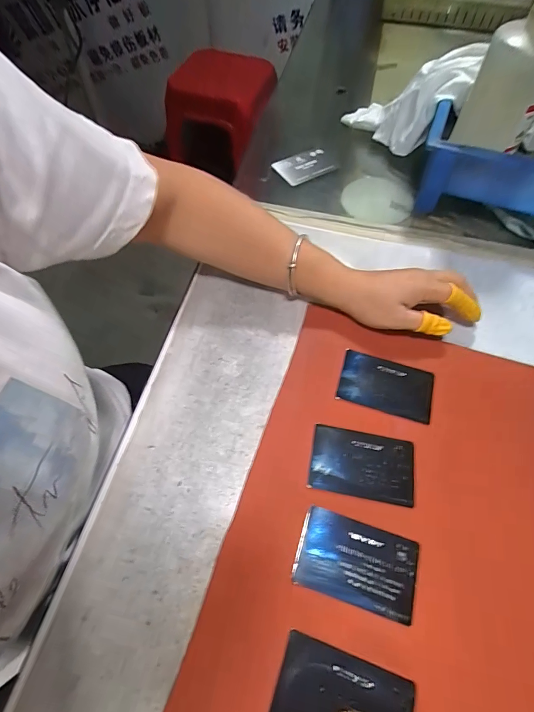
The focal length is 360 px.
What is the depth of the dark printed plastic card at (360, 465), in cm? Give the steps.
Endpoints: (310, 456), (414, 477)
Real size ~ 8.5 cm
Size in the image = sqrt((414 - 310)**2 + (477 - 456)**2) = 106 px
Depth = focal length * real size / size in the image = 360 * 8.5 / 106 = 28.9 cm
